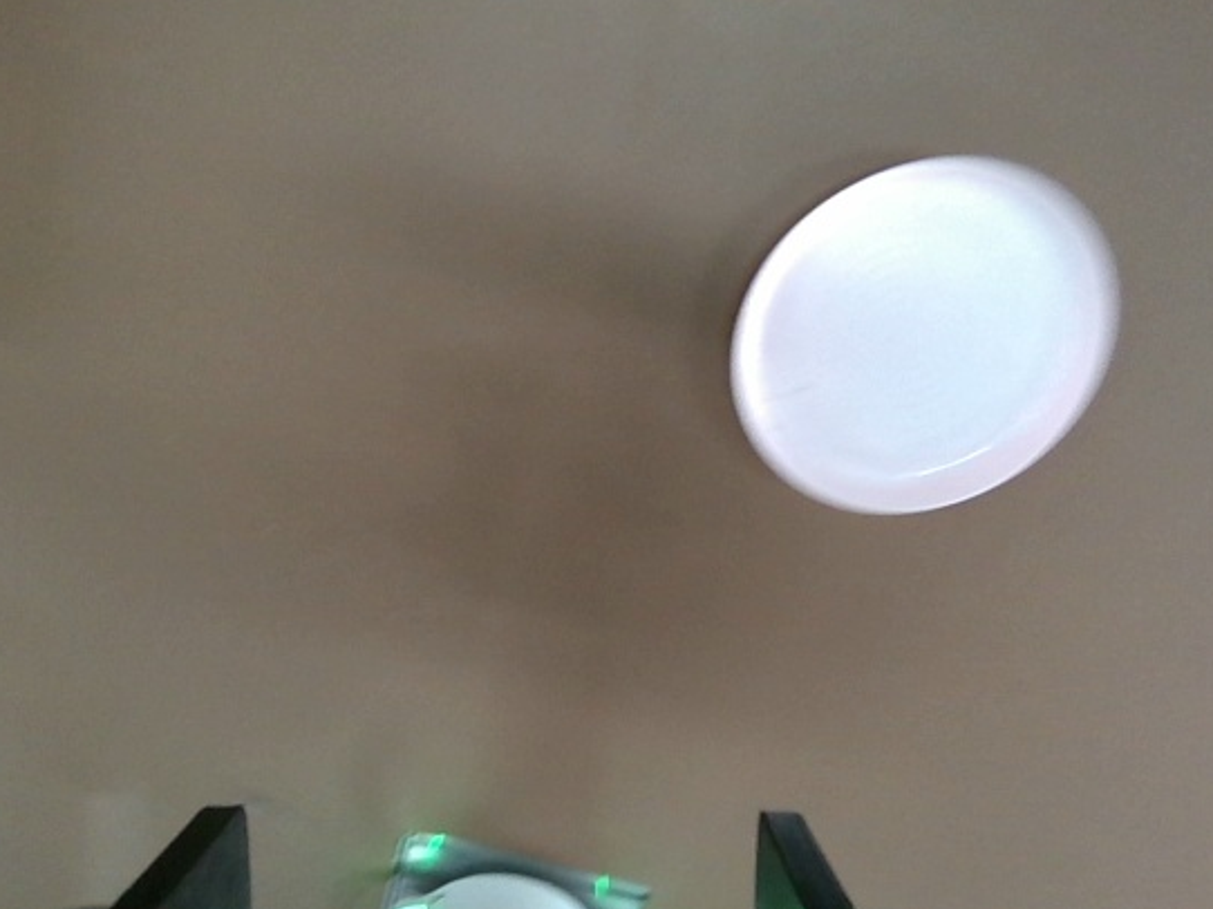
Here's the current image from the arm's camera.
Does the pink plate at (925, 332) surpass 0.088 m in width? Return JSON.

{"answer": true}

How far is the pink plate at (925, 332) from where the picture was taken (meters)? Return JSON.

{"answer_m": 0.46}

